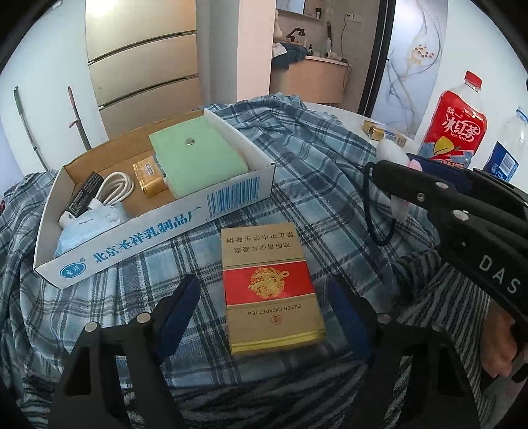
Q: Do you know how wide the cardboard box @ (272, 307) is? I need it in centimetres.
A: About 5.3 centimetres across.
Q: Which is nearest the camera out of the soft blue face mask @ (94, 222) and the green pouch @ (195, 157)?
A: I'd say the soft blue face mask.
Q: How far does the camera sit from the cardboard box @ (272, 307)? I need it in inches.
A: That's 4.3 inches.
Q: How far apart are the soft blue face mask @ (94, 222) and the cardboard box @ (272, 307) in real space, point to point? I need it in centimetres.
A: About 15.4 centimetres apart.
